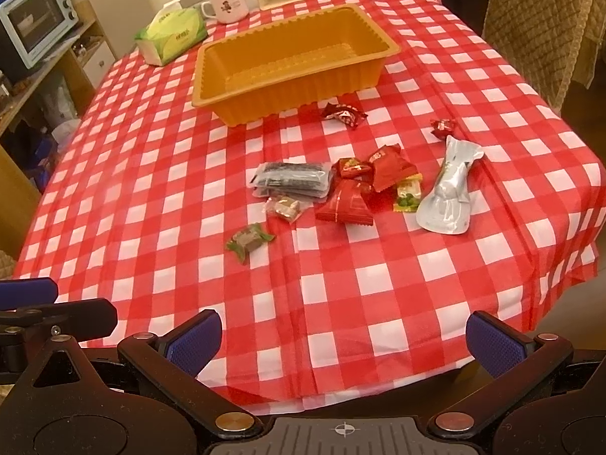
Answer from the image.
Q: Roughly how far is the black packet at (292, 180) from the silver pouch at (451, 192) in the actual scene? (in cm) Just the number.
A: 16.0
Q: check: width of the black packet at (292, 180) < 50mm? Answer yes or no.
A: yes
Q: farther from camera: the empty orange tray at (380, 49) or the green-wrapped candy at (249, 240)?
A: empty orange tray
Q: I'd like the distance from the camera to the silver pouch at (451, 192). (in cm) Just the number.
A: 34.3
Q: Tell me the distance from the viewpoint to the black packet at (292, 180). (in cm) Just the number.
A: 38.4
